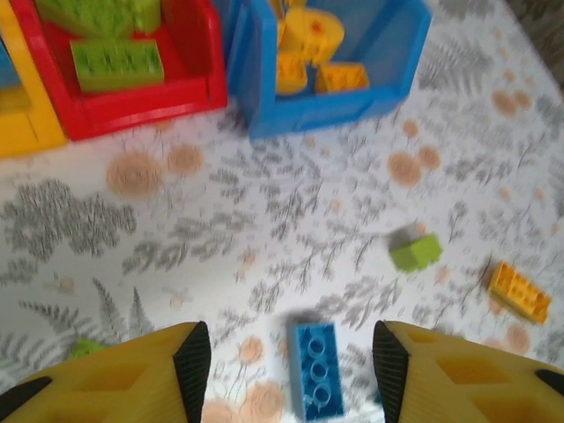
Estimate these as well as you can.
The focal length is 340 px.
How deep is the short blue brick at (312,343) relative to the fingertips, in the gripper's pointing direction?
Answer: 11.8 cm
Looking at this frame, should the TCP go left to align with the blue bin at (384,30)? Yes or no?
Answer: No
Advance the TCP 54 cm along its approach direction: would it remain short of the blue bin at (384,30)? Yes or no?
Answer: No
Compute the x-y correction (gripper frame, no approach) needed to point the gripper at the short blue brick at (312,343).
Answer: Right: 1.8 cm / down: 12.7 cm
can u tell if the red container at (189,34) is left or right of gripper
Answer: Left
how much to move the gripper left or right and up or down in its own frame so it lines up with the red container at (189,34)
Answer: Left: 8.1 cm / up: 8.1 cm
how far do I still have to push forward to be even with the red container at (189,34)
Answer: 24.5 cm
